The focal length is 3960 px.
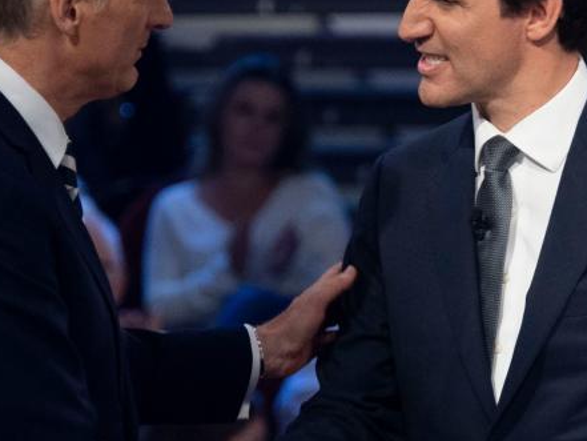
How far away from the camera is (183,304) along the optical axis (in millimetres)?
10854

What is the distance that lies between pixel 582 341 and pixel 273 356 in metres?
1.07

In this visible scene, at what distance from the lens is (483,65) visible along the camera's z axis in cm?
533

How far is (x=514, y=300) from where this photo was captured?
5.29 meters

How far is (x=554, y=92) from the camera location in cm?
541

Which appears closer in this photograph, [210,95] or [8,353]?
[8,353]

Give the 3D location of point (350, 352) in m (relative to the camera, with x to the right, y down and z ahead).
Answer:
(0.08, 0.19, 5.70)

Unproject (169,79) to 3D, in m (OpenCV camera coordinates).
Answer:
(-0.41, -0.46, 13.05)

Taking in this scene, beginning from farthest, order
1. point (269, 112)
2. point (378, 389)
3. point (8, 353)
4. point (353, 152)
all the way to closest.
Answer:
point (353, 152)
point (269, 112)
point (378, 389)
point (8, 353)

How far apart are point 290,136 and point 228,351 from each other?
5.10 m

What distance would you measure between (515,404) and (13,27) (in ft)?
2.66

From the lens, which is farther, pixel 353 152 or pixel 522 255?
pixel 353 152

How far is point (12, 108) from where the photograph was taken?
5029 millimetres

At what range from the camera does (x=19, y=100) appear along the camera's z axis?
505 cm

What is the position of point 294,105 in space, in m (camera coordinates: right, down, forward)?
(0.00, -0.32, 11.15)

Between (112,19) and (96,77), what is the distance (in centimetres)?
9

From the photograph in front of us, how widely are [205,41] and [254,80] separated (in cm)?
376

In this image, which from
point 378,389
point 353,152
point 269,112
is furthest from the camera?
point 353,152

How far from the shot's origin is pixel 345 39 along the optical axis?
48.5 feet

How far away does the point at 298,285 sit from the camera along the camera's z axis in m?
11.0

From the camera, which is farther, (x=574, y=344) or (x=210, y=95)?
(x=210, y=95)

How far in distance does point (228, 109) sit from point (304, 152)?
262mm

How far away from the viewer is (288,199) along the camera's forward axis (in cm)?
1113
